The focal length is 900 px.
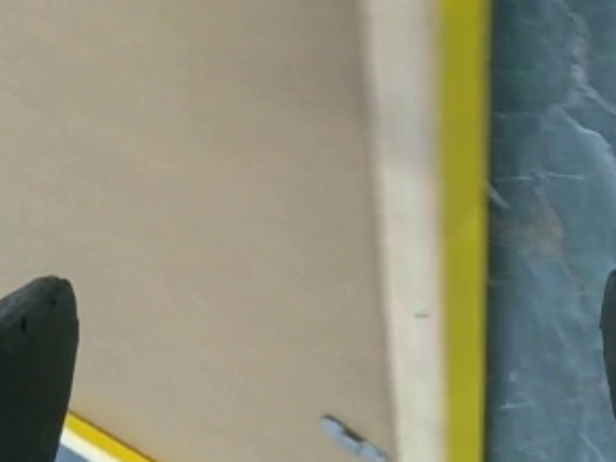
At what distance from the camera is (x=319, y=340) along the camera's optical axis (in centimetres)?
28.4

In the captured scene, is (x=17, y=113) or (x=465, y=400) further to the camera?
(x=17, y=113)

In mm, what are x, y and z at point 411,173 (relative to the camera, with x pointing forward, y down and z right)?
(226, -15, 26)

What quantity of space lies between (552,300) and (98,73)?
0.156 m

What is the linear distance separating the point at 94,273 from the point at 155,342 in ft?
0.115

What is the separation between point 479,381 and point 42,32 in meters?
0.178

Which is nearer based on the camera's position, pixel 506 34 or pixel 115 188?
pixel 506 34

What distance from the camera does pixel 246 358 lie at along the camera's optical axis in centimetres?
31.2

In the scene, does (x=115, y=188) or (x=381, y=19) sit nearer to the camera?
(x=381, y=19)

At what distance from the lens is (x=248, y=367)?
31.4 centimetres

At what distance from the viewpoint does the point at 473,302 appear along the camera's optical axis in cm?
24.8

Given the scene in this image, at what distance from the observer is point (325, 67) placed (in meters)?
0.229

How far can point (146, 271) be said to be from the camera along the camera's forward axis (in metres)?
0.325

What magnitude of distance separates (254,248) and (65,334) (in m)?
0.139

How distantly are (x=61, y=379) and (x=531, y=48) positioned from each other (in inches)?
5.31

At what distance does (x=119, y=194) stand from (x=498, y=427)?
0.484 feet

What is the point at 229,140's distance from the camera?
0.265 meters

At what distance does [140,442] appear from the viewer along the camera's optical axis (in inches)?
15.36

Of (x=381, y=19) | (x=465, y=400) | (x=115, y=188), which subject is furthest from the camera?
(x=115, y=188)

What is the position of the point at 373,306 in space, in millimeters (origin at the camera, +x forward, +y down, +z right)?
(261, 22, 19)

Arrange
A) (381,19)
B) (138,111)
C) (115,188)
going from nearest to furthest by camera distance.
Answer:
(381,19) < (138,111) < (115,188)

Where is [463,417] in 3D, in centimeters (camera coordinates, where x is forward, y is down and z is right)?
(26.3, 5.4, 4.5)

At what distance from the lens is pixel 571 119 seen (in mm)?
216
